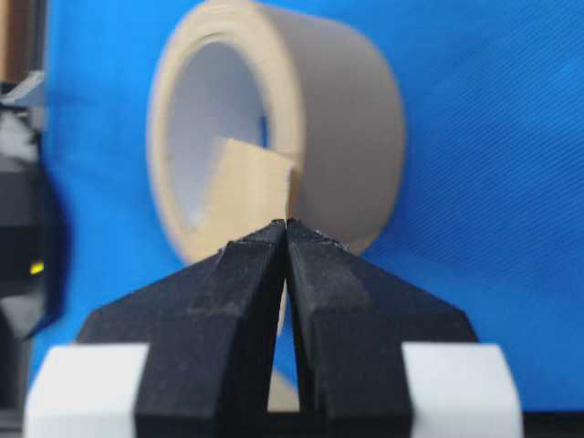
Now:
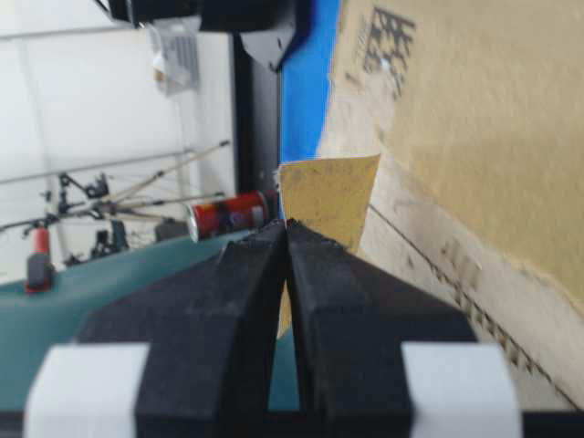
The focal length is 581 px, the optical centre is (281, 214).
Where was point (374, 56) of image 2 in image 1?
out of view
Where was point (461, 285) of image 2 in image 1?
out of view
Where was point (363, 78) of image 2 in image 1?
out of view
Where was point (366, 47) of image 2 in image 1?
out of view
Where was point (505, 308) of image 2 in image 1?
out of view
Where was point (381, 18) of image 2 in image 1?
out of view
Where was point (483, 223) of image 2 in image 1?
out of view
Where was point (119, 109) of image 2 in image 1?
out of view
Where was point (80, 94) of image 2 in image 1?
out of view
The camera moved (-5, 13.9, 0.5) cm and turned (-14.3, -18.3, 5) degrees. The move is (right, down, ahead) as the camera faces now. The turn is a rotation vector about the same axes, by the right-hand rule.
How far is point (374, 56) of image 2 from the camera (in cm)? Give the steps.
Match in image 1: out of view, so can't triangulate
Depth ~ 20.0 cm
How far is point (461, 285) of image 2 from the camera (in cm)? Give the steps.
Match in image 1: out of view, so can't triangulate
Depth ~ 17.7 cm
